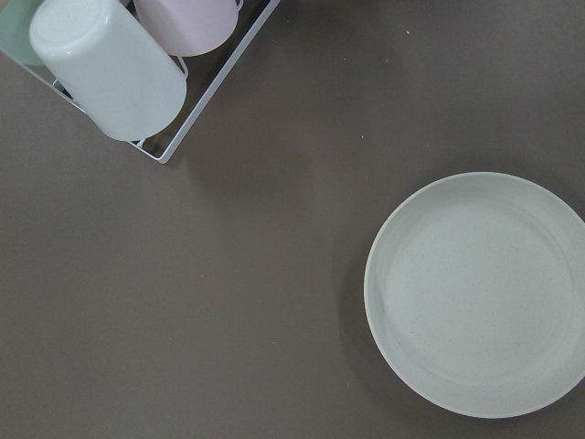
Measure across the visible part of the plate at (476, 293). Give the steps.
Physical size ≈ 20.1 cm
Edges: (473, 173), (473, 416)
Size in the image = 416 − 173 = 243 px
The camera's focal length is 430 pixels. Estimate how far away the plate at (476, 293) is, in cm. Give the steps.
Depth = focal length × physical size ÷ size in the image = 430 × 20.1 ÷ 243 = 35.6 cm
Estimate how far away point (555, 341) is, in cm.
35.9
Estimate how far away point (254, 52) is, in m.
0.41
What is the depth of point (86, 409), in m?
0.38
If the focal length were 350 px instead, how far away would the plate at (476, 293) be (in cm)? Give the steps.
Depth = focal length × physical size ÷ size in the image = 350 × 20.1 ÷ 243 = 29.0 cm
